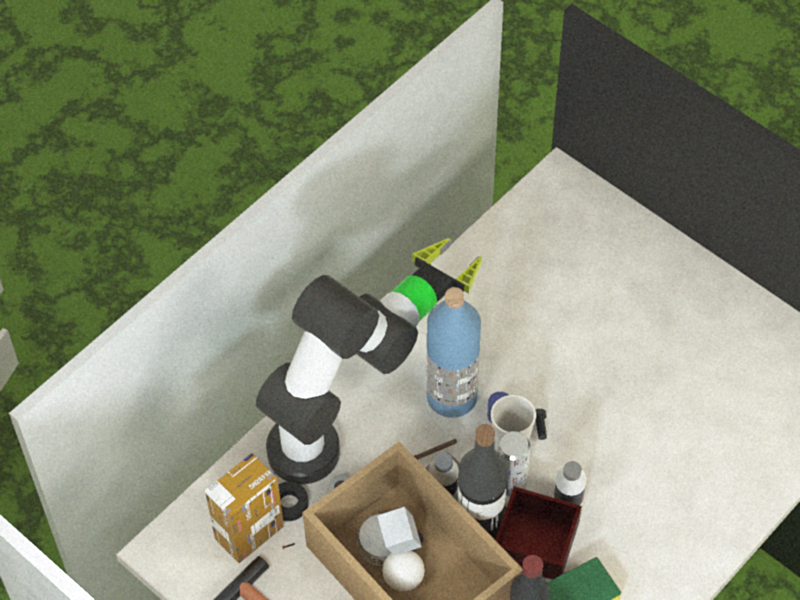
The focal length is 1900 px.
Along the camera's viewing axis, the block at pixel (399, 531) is 2.96 metres out.
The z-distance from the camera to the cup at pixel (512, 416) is 3.18 metres.
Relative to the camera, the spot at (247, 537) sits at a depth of 3.05 metres.
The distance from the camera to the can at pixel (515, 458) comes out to 3.04 metres.
